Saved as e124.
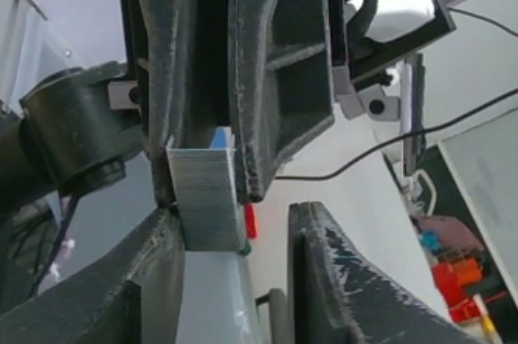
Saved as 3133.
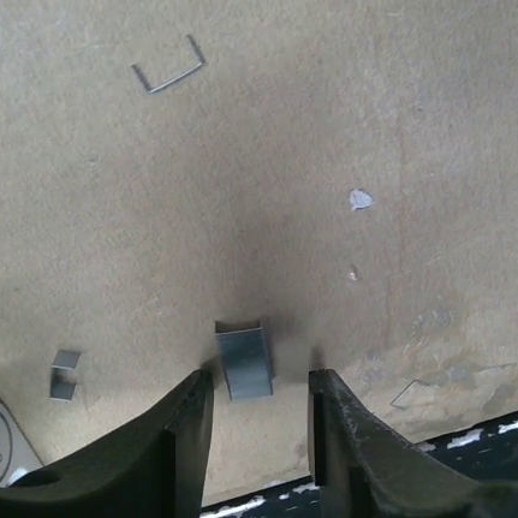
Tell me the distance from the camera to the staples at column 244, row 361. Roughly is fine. ~15 cm
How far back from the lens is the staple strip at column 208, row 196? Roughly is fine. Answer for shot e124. ~14 cm
